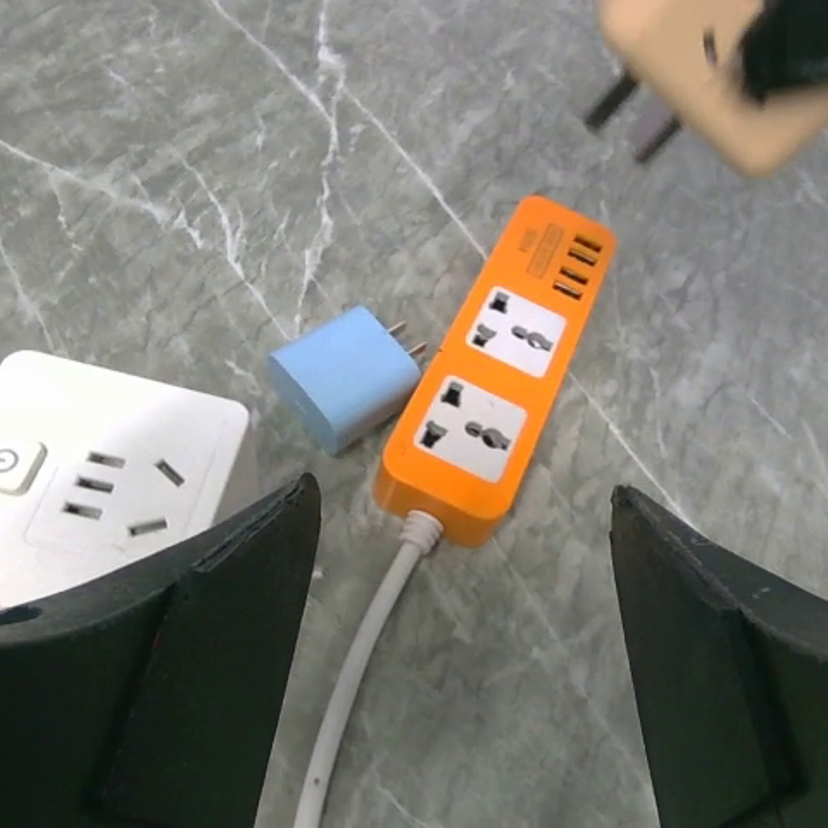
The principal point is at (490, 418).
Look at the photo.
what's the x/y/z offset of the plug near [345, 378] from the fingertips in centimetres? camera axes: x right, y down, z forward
(-4.7, -3.2, 9.8)

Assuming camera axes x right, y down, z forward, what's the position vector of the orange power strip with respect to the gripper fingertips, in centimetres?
(-0.5, -0.7, 9.3)

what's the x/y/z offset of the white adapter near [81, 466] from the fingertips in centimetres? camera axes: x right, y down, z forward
(-8.7, -0.7, 0.2)

